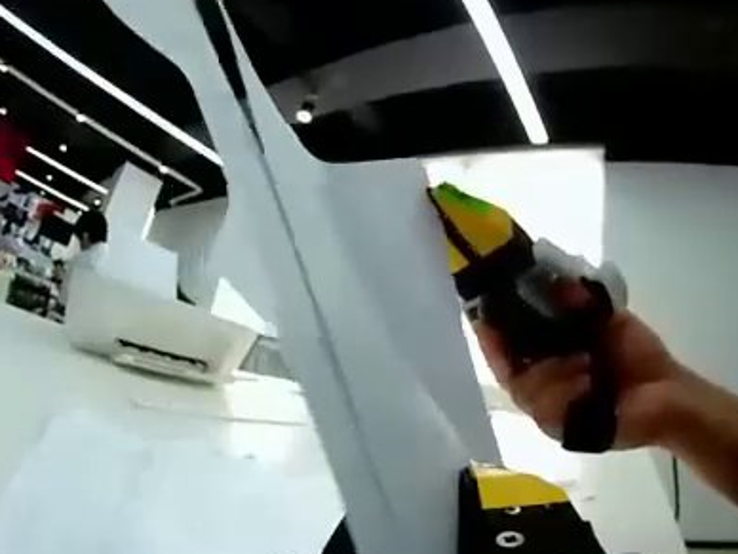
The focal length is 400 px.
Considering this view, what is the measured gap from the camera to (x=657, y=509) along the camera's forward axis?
1.035 feet

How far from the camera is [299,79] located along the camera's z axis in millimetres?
2825

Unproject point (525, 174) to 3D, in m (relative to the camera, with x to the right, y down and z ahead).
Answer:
(1.165, -0.787, 2.802)

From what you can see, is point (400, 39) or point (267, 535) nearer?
point (267, 535)

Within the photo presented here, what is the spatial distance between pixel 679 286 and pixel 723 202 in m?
0.736

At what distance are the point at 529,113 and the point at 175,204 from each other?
5.644 m

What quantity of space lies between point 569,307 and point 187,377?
70.1cm

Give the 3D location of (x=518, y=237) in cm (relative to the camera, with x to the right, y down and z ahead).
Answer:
(7.8, -2.1, 20.0)

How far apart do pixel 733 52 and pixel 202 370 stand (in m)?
2.898

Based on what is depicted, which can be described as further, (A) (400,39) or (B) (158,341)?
(A) (400,39)

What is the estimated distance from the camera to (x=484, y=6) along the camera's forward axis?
1530 millimetres

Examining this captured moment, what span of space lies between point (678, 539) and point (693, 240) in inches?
100.54

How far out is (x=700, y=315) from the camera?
5.978 feet

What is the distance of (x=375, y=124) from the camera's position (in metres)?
3.432

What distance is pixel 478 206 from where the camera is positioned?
20.2 centimetres

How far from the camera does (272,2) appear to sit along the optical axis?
2293 mm

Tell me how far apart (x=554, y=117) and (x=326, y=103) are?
1.799 m

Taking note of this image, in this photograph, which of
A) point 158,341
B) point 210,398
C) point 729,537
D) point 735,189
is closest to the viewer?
point 210,398

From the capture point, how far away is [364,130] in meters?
3.537

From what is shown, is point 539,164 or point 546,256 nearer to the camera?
point 546,256

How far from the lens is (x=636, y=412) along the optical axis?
0.588 feet

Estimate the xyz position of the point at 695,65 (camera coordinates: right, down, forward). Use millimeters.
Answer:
(1871, -1310, 1554)

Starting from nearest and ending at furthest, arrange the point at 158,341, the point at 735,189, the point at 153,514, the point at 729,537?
the point at 153,514, the point at 158,341, the point at 729,537, the point at 735,189
